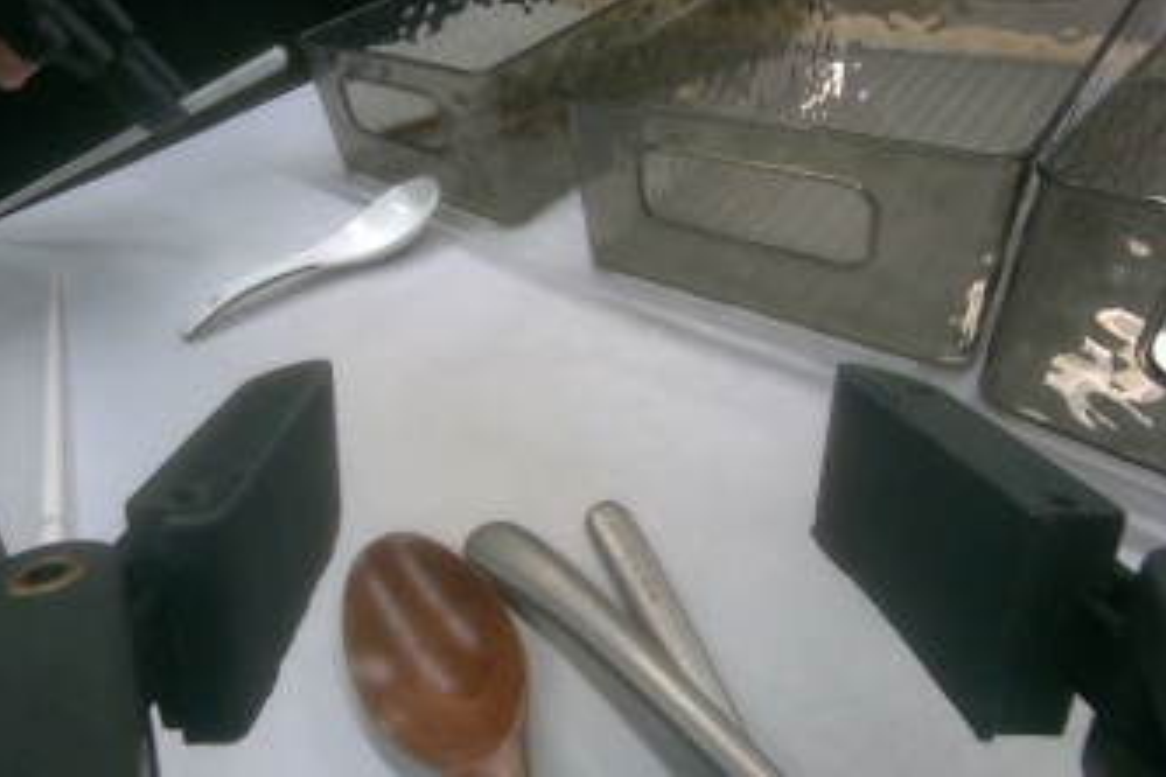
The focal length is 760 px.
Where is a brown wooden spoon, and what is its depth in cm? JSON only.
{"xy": [435, 656], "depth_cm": 18.0}
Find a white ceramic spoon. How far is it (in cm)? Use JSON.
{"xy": [330, 253], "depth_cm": 35.9}
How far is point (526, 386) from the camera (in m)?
0.276
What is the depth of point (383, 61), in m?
0.355
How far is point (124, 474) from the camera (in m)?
0.280
